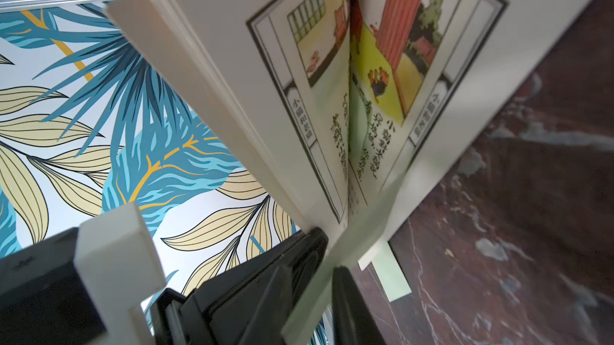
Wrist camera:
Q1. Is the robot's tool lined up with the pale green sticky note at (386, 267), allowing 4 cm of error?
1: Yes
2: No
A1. 2

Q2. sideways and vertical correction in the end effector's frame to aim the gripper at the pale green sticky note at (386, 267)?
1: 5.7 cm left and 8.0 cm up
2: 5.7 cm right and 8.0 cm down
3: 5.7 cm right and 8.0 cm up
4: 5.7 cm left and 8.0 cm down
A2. 2

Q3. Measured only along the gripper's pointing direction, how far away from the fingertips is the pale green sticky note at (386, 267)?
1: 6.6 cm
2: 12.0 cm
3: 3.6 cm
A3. 1

